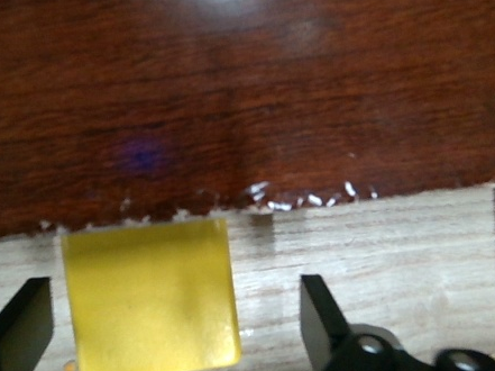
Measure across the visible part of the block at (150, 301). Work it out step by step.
Real size: about 4.9 cm
Endpoints: (71, 312), (233, 290)
Size in pixels = sqrt((233 - 71)^2 + (312 - 290)^2) = 163 px
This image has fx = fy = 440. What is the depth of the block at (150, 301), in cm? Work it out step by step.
Distance from the camera = focal length * real size / size in pixels = 440 * 4.9 / 163 = 13.2 cm
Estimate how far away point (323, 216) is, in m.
0.182
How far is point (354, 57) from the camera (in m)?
0.093
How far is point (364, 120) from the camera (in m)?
0.093
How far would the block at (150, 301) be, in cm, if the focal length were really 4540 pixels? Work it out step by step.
Distance from the camera = focal length * real size / size in pixels = 4540 * 4.9 / 163 = 136.5 cm
